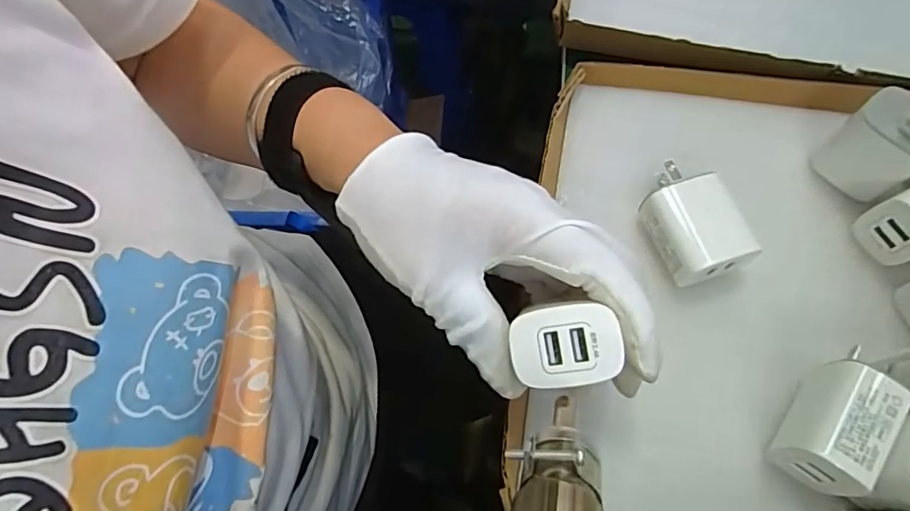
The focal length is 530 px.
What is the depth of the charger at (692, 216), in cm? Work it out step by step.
Opposite edges: (664, 162), (729, 271)
Physical span ≈ 6.5 cm
Apparent span = √((729 − 664)² + (271 − 162)²) = 127 px
Depth = focal length × physical span ÷ apparent span = 530 × 6.5 ÷ 127 = 27.1 cm
